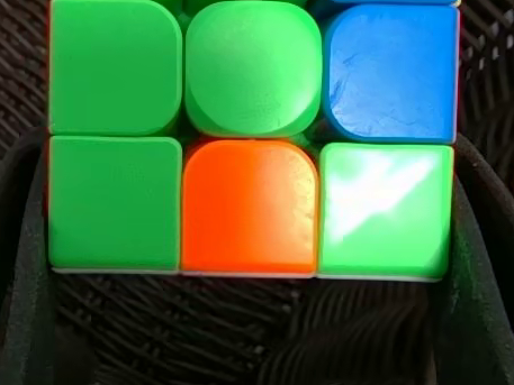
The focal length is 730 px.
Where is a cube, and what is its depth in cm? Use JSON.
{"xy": [253, 69], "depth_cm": 10.9}
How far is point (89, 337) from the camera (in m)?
0.215
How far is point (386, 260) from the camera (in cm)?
10.9
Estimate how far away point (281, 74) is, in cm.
10.9
